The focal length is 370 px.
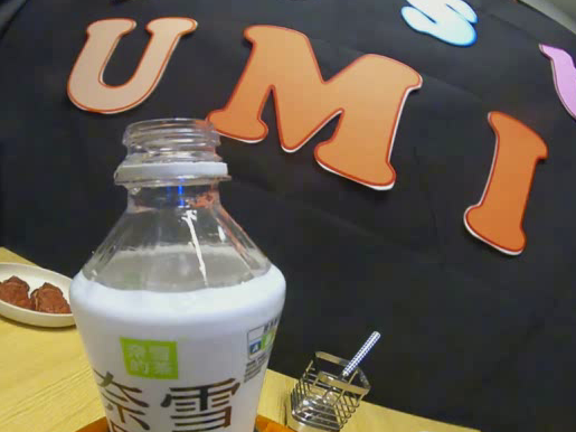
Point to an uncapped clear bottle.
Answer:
(178, 377)

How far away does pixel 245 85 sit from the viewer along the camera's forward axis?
619mm

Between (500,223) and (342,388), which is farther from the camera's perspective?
(500,223)

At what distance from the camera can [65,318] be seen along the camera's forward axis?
38.2 centimetres

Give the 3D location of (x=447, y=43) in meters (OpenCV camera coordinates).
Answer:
(0.364, -0.420, 0.636)

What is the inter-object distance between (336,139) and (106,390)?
570 millimetres

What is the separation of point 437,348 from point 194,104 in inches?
25.51

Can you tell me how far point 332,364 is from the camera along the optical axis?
1.479ft

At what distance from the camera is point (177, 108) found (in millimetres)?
633

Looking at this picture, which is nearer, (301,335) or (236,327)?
(236,327)

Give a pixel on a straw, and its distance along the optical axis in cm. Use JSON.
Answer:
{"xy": [361, 354], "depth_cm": 42.7}

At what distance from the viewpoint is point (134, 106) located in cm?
64.5

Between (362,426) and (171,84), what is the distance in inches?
28.81

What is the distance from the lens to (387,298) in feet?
1.869

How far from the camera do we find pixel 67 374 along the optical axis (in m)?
0.290

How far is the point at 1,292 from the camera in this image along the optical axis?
0.382 m

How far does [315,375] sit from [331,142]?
0.402 meters

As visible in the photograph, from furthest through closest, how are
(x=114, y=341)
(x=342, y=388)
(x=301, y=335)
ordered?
(x=301, y=335), (x=342, y=388), (x=114, y=341)

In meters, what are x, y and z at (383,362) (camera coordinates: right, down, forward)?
(0.174, 0.268, 0.561)
